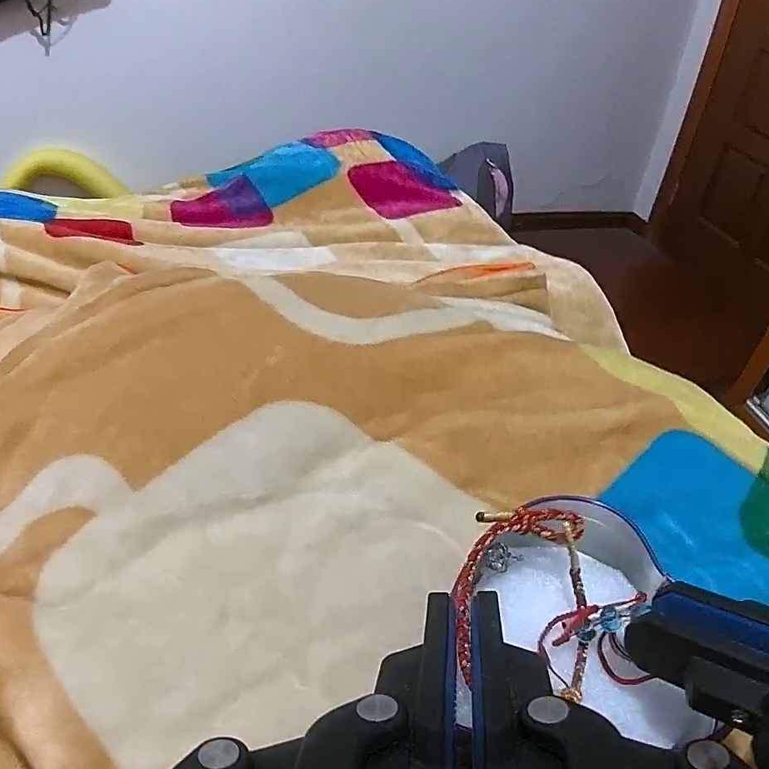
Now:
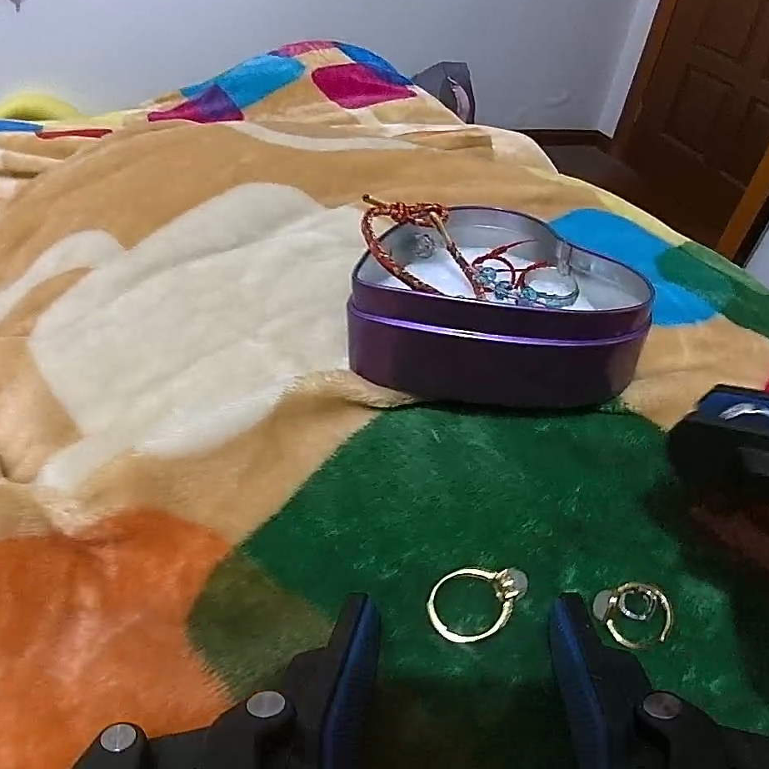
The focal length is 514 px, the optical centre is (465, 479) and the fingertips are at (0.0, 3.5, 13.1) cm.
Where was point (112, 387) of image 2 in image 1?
[145, 712]
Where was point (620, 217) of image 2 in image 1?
[698, 434]
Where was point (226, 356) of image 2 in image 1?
[272, 695]
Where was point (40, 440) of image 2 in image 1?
out of view
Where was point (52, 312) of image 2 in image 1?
[56, 566]
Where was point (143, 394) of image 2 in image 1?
[184, 731]
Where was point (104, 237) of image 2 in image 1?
[106, 470]
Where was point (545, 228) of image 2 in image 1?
[639, 537]
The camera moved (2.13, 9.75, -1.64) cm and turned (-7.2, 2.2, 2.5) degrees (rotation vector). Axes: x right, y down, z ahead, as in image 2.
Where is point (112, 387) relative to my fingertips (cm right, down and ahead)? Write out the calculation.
Match in image 1: (145, 712)
Lens distortion: too large to triangulate
Depth by eye ≈ 15.0 cm
Right of the camera ≈ -12.7 cm
Down from the camera ≈ -3.3 cm
From the fingertips = (right, down, depth) - fingertips = (-12.7, -3.3, 15.0) - (0.0, 3.5, 13.1) = (-12.7, -6.8, 1.9) cm
Would closing now pinch that exact spot? no
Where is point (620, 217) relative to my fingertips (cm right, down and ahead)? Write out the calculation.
Match in image 1: (698, 434)
Lens distortion: too large to triangulate
Depth by eye ≈ 26.9 cm
Right of the camera ≈ 9.3 cm
Down from the camera ≈ -15.7 cm
From the fingertips = (right, down, depth) - fingertips = (9.3, -15.7, 26.9) - (0.0, 3.5, 13.1) = (9.3, -19.2, 13.8) cm
Would closing now pinch that exact spot? no
